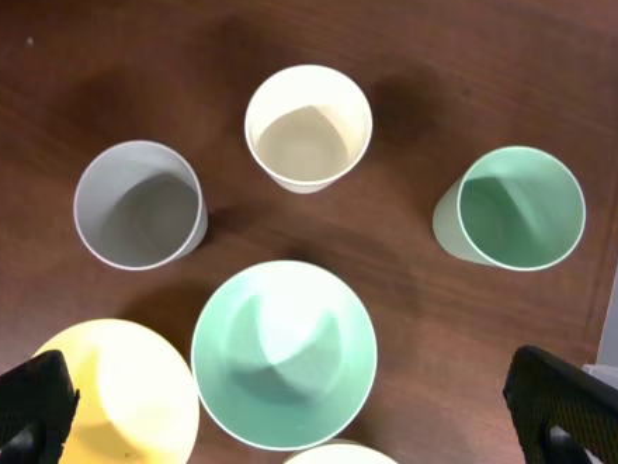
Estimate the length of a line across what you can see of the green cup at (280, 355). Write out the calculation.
Physical size ≈ 12.1 cm
Edges: (196, 377), (373, 333)
Size in the image = √((373 - 196)² + (377 - 333)²) = 182 px
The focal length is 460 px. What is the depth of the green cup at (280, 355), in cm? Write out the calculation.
Depth = focal length · physical size / size in the image = 460 · 12.1 / 182 = 30.6 cm
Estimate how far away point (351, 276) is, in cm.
35.0
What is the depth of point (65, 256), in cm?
35.2
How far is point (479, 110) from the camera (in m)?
0.371
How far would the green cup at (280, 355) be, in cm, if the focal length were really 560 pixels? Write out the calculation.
Depth = focal length · physical size / size in the image = 560 · 12.1 / 182 = 37.2 cm
